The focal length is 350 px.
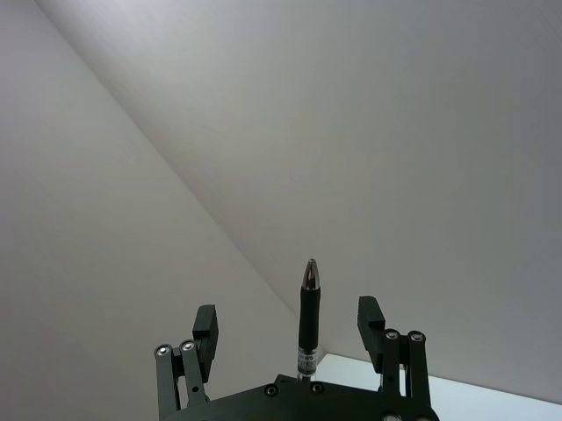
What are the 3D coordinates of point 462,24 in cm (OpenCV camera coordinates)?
(12.8, -12.9, 23.7)

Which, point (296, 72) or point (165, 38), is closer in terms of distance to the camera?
point (296, 72)

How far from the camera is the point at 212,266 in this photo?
3.087ft

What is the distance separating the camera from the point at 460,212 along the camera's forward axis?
337mm

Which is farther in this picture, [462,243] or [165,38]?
[165,38]

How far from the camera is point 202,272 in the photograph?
922 millimetres

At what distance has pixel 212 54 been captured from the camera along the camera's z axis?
0.46 meters

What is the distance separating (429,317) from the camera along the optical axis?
1.612 feet

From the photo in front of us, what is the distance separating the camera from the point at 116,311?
0.80 meters

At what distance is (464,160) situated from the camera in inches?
11.80

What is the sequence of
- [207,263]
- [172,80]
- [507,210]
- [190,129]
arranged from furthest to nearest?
1. [207,263]
2. [190,129]
3. [172,80]
4. [507,210]

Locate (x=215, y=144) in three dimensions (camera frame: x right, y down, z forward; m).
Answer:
(-0.116, -0.123, 0.640)

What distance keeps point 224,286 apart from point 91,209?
38.7 centimetres

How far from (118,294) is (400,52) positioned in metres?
0.79

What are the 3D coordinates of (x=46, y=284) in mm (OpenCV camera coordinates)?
(-511, 164, 758)

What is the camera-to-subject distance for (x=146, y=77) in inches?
26.63

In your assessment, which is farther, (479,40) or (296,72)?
(296,72)

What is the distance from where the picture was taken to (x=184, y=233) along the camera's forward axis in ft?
3.07

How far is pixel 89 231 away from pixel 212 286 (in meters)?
0.33

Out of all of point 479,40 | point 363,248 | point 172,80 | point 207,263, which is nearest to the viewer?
point 479,40

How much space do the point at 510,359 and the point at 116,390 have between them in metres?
0.76

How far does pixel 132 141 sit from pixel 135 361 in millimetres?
565

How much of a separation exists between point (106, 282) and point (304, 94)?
0.68 metres
